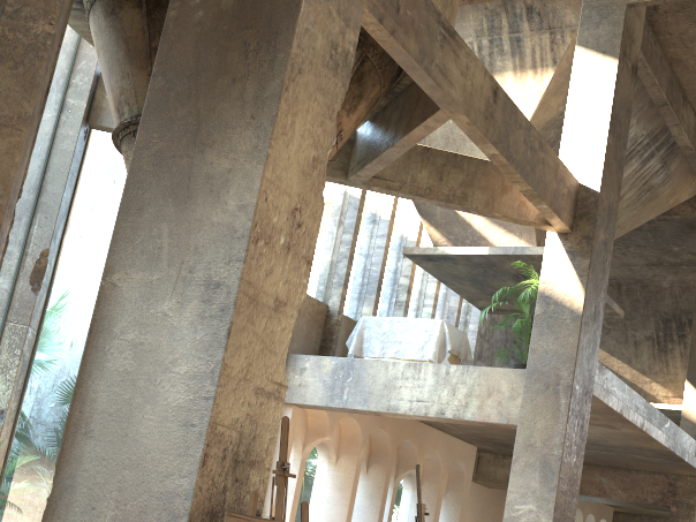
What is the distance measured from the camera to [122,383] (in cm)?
587

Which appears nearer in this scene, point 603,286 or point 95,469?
point 95,469

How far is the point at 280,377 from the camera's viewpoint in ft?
19.5

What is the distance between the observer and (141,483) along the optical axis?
554 cm

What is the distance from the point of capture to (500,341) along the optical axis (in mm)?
21143

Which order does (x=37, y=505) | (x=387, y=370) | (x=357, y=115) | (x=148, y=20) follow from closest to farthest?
1. (x=148, y=20)
2. (x=357, y=115)
3. (x=387, y=370)
4. (x=37, y=505)

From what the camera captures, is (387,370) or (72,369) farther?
(72,369)

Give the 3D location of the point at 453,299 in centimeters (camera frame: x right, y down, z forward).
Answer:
(200, 73, 1913)

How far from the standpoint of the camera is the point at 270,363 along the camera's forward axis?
5.87 meters

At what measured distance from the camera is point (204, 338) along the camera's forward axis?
5.65 meters

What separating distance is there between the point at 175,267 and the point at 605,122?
318 inches

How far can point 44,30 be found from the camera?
6.37 metres

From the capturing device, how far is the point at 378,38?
878cm

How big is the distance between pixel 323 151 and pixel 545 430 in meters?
6.44

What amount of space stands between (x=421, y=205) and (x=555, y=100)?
275 centimetres

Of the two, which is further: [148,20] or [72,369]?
[72,369]

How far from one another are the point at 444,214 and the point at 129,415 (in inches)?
428

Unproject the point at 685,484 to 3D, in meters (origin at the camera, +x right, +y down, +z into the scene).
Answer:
(6.02, 3.98, 17.63)

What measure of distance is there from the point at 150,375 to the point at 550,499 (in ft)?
22.5

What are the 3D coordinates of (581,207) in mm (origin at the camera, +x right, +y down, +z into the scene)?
(2860, -644, 12400)

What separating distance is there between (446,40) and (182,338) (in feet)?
16.1

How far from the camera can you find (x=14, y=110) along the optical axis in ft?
20.4

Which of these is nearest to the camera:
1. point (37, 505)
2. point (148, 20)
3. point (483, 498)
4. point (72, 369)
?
point (148, 20)
